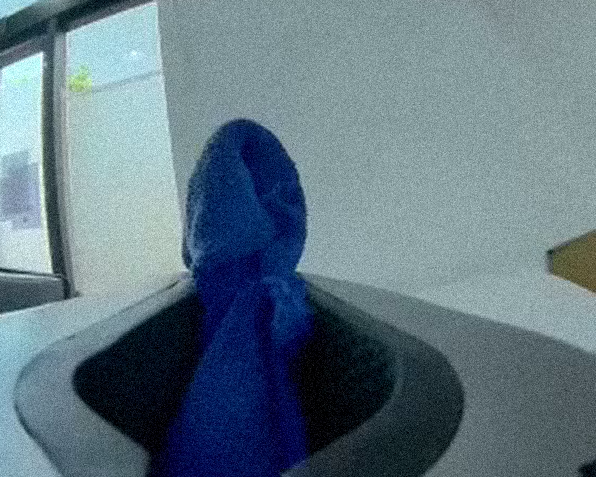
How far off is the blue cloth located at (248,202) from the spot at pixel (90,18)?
About 221 cm
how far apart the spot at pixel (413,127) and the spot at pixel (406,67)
About 24 cm
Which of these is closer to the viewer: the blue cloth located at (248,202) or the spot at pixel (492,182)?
The blue cloth located at (248,202)
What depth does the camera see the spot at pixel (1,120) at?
About 153 cm
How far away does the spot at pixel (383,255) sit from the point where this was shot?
About 127 cm
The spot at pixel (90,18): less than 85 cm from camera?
No
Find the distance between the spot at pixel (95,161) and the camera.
About 157 cm
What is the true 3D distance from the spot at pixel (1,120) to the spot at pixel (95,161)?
About 90 cm
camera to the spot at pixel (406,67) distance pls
About 113 cm
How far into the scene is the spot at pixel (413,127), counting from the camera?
About 118 cm
